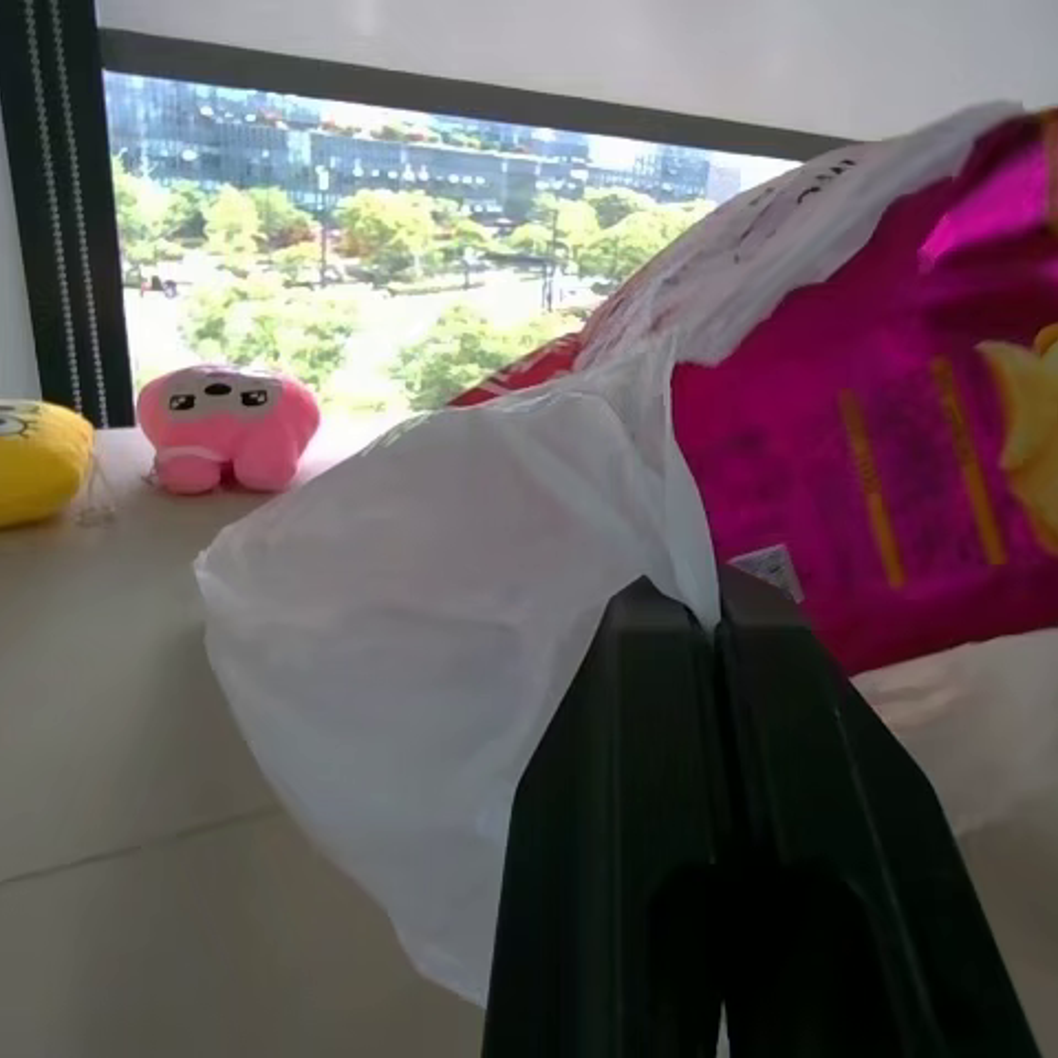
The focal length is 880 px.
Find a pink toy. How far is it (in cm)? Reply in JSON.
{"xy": [239, 424], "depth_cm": 50.7}
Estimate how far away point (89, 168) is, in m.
0.609
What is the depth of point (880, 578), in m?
0.135
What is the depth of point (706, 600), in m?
0.084
